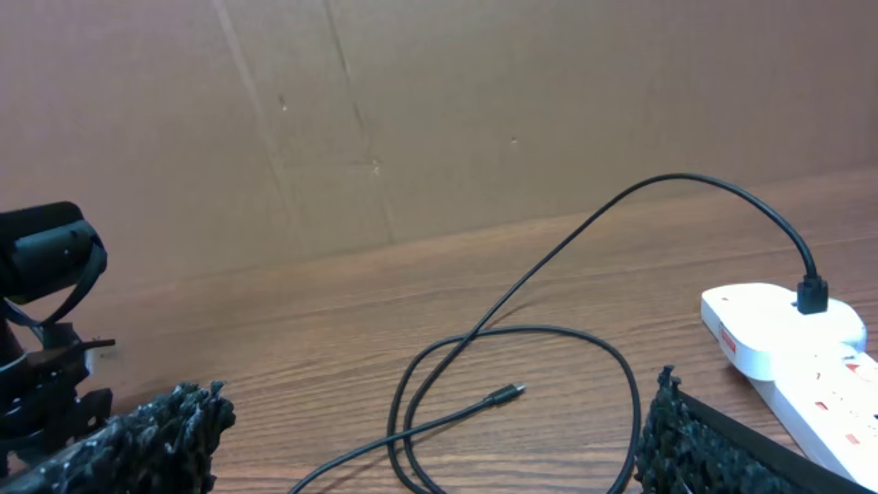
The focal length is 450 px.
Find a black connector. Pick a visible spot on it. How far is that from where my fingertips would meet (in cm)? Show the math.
Where the fingertips would meet: at (434, 408), depth ≈ 9.5 cm
Black connector: at (812, 299), depth ≈ 26.0 cm
Forward = object depth − fingertip depth = 26.0 − 9.5 = 16.5 cm
Right of the fingertips ≈ 22.3 cm
Down from the fingertips ≈ -0.3 cm
Straight-line distance = √(forward² + right² + down²) = √(16.5² + 22.3² + (-0.3)²) = 27.7 cm
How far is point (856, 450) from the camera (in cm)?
22.3
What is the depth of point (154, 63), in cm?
59.8
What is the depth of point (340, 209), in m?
0.654
